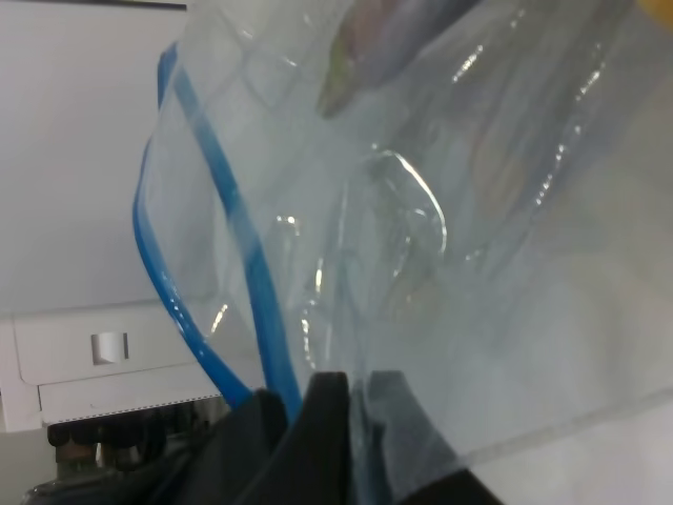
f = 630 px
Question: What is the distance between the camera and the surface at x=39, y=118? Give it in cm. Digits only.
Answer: 80.4

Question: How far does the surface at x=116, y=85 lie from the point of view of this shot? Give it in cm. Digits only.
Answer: 81.3

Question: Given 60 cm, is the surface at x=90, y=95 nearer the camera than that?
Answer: no

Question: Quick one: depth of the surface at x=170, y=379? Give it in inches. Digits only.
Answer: 58.6

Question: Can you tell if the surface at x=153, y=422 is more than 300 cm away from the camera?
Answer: yes

